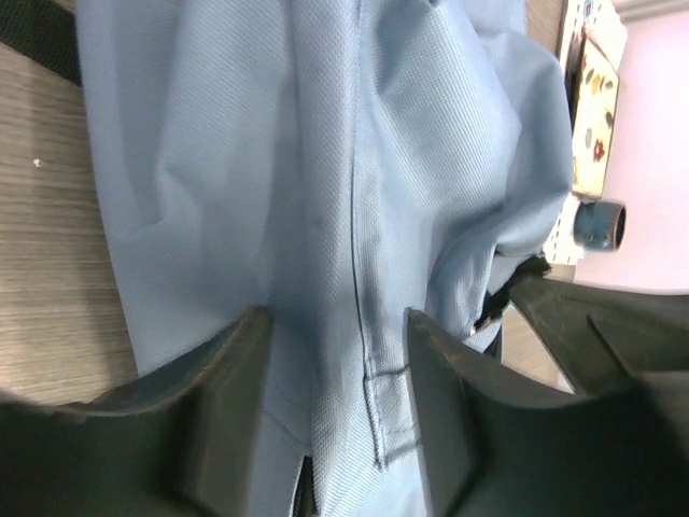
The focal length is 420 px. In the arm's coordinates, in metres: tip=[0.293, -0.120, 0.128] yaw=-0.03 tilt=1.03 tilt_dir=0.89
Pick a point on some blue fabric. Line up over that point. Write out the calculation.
Blue fabric: at (340, 164)
Where the gripper would land: (336, 312)
Error right in the image ~ -0.011 m
Error up in the image ~ 0.050 m
Image right, in the arm's axes = (cos(yaw), sin(yaw)) = (cos(-0.03), sin(-0.03)) = (1.000, -0.030)
Image up, in the arm's axes = (-sin(yaw), cos(yaw)) = (0.030, 1.000)
Move = error right * image right + error up * image up = -0.011 * (1.000, -0.030) + 0.050 * (0.030, 1.000) = (-0.009, 0.050) m
Goal = tip + move = (0.293, -0.120) + (-0.009, 0.050) = (0.284, -0.070) m
Length of the move = sqrt((-0.009)**2 + 0.050**2) = 0.051 m
Lined up to begin with (within 0.02 m)? 0.051 >= 0.02, so no
